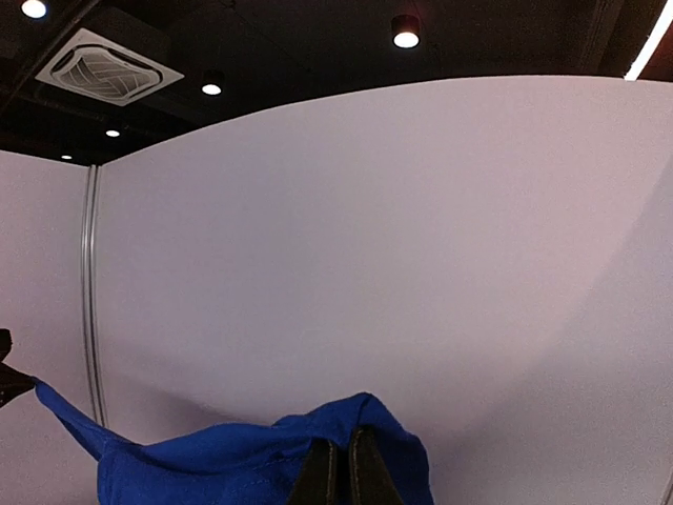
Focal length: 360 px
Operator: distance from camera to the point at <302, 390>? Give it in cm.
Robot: 50.9 cm.
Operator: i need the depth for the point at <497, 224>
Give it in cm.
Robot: 40.6 cm.
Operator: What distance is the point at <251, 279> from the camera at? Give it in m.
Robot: 0.554 m.
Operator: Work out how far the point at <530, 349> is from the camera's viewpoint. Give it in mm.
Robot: 379 mm.
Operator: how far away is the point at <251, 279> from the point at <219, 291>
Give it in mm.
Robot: 75 mm.
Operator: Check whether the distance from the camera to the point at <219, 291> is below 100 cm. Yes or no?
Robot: Yes.
